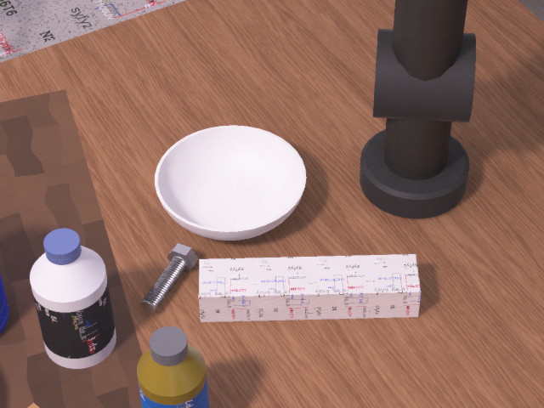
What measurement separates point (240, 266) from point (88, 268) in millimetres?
156

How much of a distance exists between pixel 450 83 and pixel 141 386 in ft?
1.280

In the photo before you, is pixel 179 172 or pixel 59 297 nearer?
pixel 59 297

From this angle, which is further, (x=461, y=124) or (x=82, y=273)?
(x=461, y=124)

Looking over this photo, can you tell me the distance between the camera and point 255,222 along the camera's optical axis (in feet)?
4.078

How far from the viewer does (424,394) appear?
110.2 centimetres

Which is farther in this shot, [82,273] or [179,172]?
[179,172]

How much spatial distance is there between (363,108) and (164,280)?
0.328 meters

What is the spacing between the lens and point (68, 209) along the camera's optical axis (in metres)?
1.264

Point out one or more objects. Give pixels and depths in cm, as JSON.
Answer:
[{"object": "bottle", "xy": [72, 302], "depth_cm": 106.0}]

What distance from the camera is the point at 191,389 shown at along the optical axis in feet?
3.311

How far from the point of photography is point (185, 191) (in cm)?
126.6

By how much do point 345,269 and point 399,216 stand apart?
0.386 feet

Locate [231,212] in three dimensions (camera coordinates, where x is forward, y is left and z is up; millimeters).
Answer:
(1253, 40, -9)

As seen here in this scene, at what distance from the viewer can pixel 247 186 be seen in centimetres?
127.8

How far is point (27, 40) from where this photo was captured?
8.766ft

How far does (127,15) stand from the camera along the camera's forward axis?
2728 millimetres

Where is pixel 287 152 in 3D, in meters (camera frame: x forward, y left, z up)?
(1.265, -0.016, 0.052)
